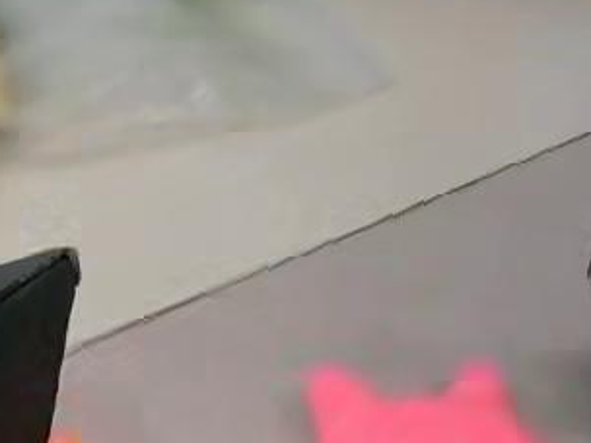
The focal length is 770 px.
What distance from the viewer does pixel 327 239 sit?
376 millimetres

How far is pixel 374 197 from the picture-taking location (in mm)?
394

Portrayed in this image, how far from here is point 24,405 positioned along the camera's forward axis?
0.260 ft

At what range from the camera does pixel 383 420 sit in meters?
0.268

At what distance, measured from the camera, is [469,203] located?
1.287 feet

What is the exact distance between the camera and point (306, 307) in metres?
0.349

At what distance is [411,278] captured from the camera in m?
0.361

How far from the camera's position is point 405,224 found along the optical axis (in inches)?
15.08

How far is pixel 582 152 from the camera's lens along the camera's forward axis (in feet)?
1.367

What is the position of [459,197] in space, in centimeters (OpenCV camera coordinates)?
(8.3, -1.2, 39.5)
